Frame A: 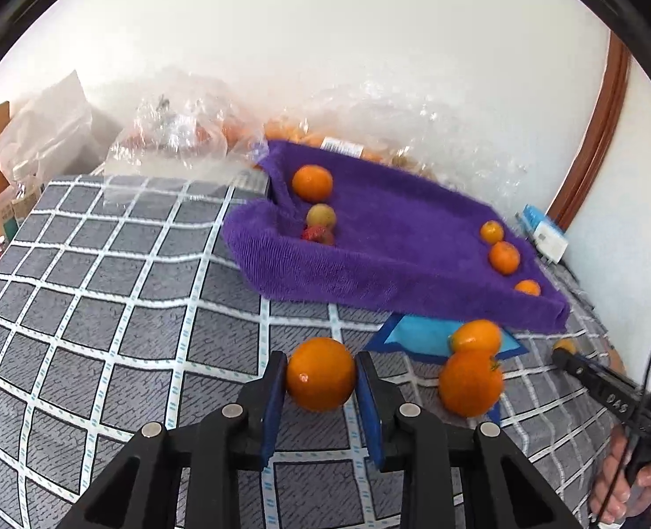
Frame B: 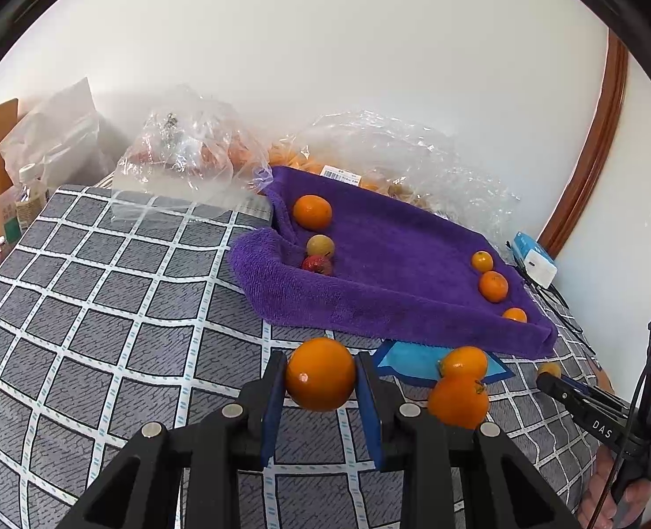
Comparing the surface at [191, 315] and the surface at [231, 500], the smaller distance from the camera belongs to the surface at [231, 500].
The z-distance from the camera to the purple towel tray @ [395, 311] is 17.8 centimeters.
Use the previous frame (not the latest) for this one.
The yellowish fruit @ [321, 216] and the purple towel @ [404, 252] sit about 8.3 centimeters from each other.
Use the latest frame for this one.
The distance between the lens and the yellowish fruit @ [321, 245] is 22.2 centimeters.
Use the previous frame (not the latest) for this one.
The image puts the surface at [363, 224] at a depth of 25.4 centimeters.
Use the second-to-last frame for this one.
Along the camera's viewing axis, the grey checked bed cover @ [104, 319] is 11.5 centimeters out.
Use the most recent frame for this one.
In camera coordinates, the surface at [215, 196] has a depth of 25.3 centimeters.
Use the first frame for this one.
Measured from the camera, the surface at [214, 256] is 17.1 centimeters away.
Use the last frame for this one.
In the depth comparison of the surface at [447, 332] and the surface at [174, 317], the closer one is the surface at [174, 317].
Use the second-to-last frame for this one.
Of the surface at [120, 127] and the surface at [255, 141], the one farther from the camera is the surface at [120, 127].
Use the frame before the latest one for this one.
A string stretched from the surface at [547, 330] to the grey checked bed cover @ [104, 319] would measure 39.2 centimeters.
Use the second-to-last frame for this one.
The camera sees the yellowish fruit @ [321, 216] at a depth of 20.9 centimeters.
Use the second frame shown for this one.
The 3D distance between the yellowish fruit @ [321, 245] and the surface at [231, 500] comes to 19.4 centimeters.
